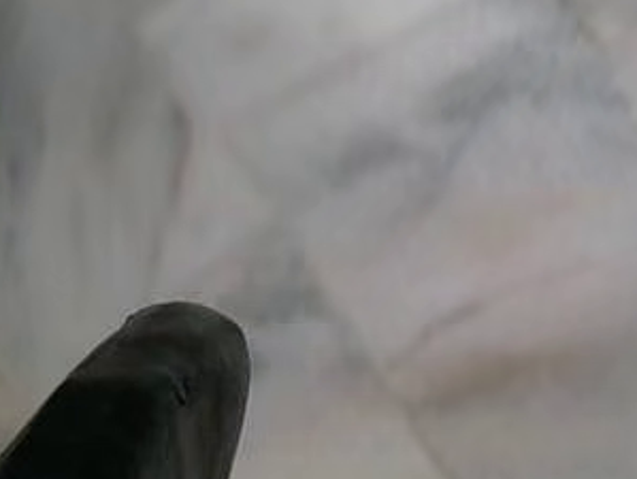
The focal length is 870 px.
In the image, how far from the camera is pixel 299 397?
0.69 m

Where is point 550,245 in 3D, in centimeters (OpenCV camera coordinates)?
(16.8, 0.4, 61.1)

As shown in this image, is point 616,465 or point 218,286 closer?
point 616,465

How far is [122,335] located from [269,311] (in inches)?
23.63

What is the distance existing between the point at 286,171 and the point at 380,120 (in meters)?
0.09

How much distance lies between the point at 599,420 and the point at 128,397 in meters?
0.58

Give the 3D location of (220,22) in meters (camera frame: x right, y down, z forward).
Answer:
(-0.073, -0.168, 0.703)

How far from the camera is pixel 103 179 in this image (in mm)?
755

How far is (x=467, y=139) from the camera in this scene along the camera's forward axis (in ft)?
2.07

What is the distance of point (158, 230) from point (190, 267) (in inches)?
1.61

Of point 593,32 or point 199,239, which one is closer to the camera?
point 593,32

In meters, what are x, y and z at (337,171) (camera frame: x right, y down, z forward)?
(0.017, -0.051, 0.670)

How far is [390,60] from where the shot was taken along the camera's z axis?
2.139ft

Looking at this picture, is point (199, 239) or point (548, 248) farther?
point (199, 239)

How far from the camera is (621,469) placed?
0.60m

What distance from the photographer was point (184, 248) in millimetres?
723

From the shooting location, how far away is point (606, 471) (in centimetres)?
60.1

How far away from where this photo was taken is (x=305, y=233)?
68.1cm

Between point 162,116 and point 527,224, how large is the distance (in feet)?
1.01

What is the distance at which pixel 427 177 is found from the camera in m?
0.64

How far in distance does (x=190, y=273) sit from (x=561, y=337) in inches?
11.84
